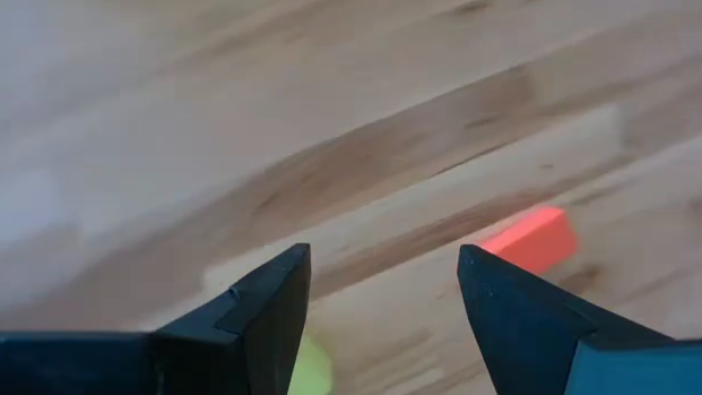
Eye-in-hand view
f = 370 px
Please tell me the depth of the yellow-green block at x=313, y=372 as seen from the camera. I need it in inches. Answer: 8.9 inches
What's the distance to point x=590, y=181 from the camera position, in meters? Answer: 0.236 meters
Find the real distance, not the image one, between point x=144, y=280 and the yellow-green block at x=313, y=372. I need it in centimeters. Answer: 11.6 centimeters
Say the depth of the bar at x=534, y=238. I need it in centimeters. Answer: 22.3 centimeters
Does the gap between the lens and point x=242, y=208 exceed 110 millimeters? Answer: Yes
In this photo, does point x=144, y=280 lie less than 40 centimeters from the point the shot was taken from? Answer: Yes
